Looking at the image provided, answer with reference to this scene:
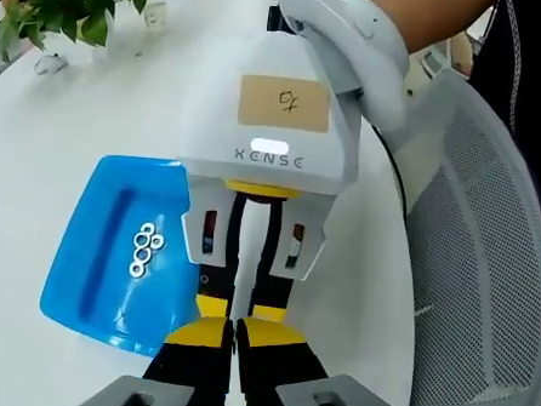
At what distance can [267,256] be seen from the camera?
15.3 cm

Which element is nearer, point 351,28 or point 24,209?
point 351,28

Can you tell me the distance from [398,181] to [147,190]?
317 millimetres

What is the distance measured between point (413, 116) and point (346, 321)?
0.981ft

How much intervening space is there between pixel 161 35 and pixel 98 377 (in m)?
0.711

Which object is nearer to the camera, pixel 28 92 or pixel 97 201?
pixel 97 201

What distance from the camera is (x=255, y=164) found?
7.1cm

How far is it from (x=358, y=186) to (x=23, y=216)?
43.3 cm

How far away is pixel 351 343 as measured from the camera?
0.204 m

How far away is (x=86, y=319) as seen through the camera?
171 mm

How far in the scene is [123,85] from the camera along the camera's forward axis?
1.228ft

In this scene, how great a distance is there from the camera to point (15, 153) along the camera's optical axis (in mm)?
262

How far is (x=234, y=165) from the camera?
7.3cm

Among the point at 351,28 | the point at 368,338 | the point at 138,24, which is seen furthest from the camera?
the point at 138,24

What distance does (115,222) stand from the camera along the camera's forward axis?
23.2cm

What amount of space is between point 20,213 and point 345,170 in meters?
0.372

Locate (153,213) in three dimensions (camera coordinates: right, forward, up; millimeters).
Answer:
(-120, 245, -11)

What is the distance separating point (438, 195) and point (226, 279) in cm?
30.7

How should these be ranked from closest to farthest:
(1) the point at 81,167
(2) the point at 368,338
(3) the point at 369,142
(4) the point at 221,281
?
(4) the point at 221,281 < (2) the point at 368,338 < (1) the point at 81,167 < (3) the point at 369,142

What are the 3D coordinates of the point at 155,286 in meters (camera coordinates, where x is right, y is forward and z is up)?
(-0.101, 0.205, -0.076)

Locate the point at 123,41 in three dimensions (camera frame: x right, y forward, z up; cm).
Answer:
(-37.3, 49.7, 43.5)

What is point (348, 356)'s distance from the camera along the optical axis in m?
0.197

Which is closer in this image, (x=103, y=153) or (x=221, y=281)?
(x=221, y=281)
